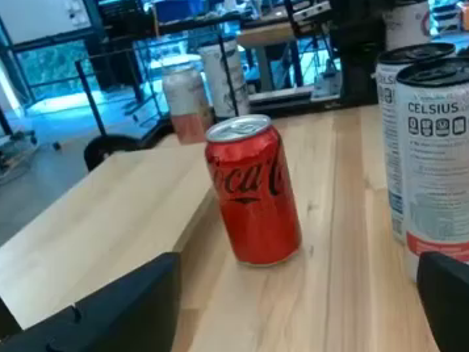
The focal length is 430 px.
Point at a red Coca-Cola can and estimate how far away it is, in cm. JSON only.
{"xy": [246, 154], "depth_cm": 33.8}
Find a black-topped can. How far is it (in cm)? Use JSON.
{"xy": [447, 86], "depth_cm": 23.8}
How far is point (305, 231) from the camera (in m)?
0.437
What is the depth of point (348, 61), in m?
0.710
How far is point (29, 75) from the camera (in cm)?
404.4
